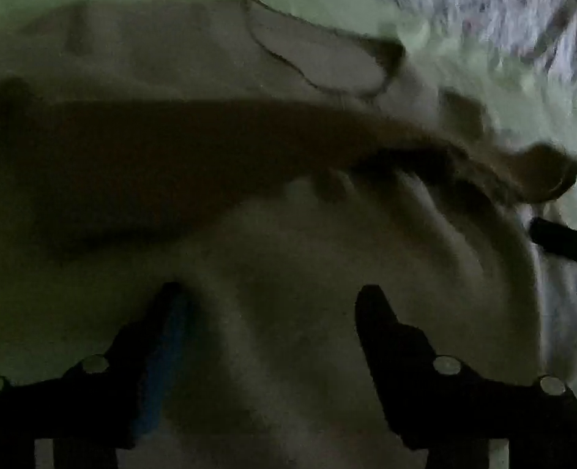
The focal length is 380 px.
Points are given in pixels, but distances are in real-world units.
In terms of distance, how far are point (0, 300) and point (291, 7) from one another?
12.02 inches

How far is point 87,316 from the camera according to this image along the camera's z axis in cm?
12.8

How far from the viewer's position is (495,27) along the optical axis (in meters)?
0.469

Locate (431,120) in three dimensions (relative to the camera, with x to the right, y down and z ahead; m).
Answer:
(0.128, -0.098, 0.304)

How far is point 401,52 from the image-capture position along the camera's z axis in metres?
0.295

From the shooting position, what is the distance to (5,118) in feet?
0.448

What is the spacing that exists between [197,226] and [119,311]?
0.050 meters

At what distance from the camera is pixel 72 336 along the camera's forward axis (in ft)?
0.400

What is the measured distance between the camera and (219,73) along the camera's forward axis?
20.9 cm

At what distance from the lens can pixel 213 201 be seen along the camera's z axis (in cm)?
16.1

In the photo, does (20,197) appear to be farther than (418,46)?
No

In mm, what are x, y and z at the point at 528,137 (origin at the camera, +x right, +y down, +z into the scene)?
(305, -112, 391)

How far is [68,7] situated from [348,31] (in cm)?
24.3

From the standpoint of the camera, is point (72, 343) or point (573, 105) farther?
point (573, 105)

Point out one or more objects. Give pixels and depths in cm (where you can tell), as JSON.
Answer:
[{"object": "tan ribbed hem band", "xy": [218, 132]}, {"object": "small cream knit sweater", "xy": [182, 71], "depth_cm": 19.3}]

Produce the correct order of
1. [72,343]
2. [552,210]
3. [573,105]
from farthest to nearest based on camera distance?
[573,105] > [552,210] > [72,343]

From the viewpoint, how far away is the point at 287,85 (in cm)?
23.3
